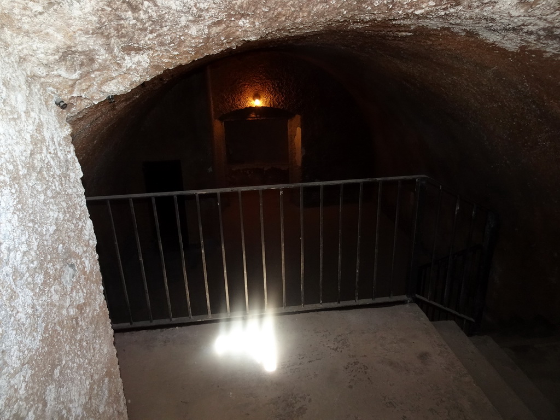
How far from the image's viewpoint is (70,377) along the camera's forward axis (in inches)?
51.7

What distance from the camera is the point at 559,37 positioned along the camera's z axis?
65.4 inches

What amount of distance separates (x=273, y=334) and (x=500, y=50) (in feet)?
7.52

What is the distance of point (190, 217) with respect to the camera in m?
5.91

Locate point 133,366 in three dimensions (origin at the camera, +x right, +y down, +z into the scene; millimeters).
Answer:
(-982, 1048, 2492)

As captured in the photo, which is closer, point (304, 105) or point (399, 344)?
point (399, 344)

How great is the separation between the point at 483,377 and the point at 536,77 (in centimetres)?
201

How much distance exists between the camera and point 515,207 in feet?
11.6

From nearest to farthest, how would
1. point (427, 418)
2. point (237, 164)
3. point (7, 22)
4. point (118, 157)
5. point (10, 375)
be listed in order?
point (10, 375)
point (7, 22)
point (427, 418)
point (118, 157)
point (237, 164)

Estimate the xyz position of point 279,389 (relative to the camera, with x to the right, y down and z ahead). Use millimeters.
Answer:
(-2, 1100, 2279)

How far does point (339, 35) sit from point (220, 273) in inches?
150

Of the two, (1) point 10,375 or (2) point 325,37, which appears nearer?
(1) point 10,375

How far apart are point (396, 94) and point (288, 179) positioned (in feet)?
17.3

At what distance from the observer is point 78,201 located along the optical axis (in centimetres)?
150

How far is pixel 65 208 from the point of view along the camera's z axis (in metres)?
1.39

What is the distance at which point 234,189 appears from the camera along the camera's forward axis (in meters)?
2.61

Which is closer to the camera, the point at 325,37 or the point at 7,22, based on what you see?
the point at 7,22

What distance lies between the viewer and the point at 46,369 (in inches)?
46.2

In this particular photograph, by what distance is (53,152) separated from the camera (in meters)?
1.35

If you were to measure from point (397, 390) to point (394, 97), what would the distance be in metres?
3.93

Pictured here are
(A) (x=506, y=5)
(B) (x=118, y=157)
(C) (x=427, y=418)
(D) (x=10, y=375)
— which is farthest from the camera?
(B) (x=118, y=157)

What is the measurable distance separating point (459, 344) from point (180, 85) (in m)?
4.73

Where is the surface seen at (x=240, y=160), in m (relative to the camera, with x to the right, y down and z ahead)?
(-1.15, -1.46, 10.96)
